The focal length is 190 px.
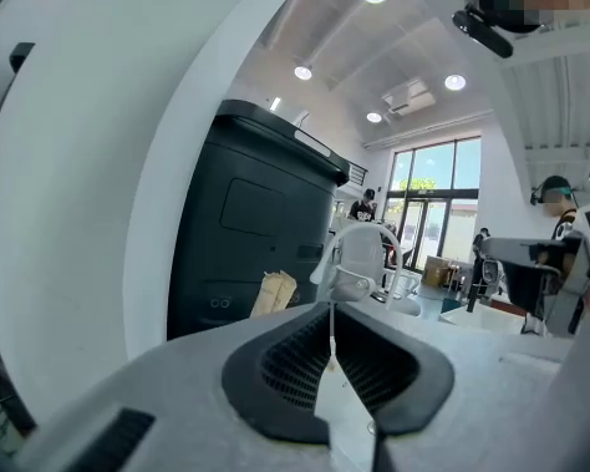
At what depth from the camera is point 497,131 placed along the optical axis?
2.599 m

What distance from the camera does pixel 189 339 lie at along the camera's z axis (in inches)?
2.96

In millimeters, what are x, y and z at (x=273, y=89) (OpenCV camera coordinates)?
(-795, -4208, 4559)

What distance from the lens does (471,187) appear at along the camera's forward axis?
3.562 m

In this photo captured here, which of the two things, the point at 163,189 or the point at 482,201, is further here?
the point at 482,201

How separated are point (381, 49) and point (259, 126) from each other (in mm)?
5227

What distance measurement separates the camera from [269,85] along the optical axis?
448.4 cm

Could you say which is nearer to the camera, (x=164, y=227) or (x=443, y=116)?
(x=164, y=227)

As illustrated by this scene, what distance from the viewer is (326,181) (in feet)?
2.013

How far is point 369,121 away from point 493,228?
5300mm

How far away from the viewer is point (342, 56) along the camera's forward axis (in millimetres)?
3551

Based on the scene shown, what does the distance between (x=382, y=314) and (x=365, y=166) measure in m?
7.447

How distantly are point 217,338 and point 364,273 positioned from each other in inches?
50.15

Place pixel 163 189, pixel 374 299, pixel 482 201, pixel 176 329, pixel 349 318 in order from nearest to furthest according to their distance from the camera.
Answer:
pixel 349 318
pixel 163 189
pixel 176 329
pixel 374 299
pixel 482 201

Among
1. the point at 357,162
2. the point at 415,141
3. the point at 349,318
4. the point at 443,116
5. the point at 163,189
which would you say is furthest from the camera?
the point at 357,162

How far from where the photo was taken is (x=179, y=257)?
421 millimetres

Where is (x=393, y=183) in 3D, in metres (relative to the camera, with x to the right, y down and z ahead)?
(3.455, -1.817, 5.835)

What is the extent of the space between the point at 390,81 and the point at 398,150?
8.268 ft

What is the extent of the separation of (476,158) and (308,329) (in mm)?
6223

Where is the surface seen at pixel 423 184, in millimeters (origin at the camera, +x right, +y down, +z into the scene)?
(3999, -1548, 4861)

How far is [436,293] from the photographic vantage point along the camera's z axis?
3339mm

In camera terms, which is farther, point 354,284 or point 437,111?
point 437,111

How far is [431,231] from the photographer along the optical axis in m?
4.618
